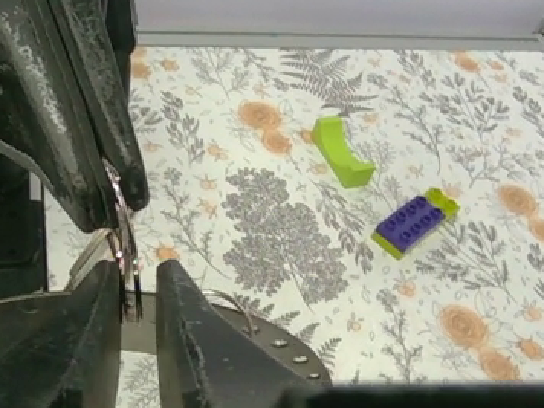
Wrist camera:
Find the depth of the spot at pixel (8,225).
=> 51.5 centimeters
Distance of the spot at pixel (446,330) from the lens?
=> 57.8 centimeters
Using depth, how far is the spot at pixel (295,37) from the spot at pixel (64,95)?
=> 74.0 centimeters
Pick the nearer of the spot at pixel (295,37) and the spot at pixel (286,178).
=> The spot at pixel (286,178)
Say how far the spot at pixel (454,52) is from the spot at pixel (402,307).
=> 41.3 centimeters
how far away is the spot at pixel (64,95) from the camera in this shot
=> 12.8 centimeters
